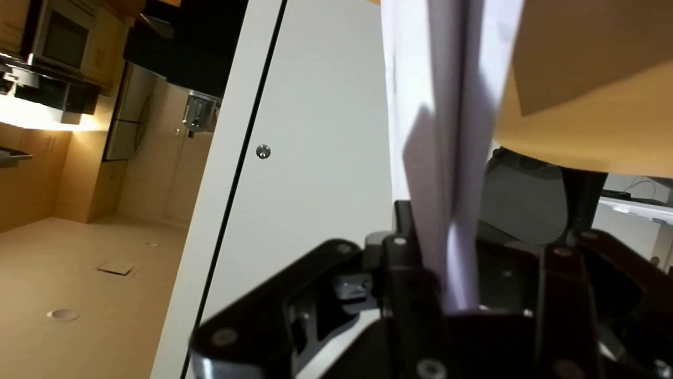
**Question:** How far into the scene is the surface at [81, 88], counting from the camera? Answer in meters.
**Answer:** 4.48

**Question:** How far into the scene is the surface at [83, 269], counting from the camera? Answer in meters.
**Answer:** 3.70

**Question:** How far into the scene is the surface at [128, 175], counting from the camera? Answer in meters.
**Answer:** 5.75

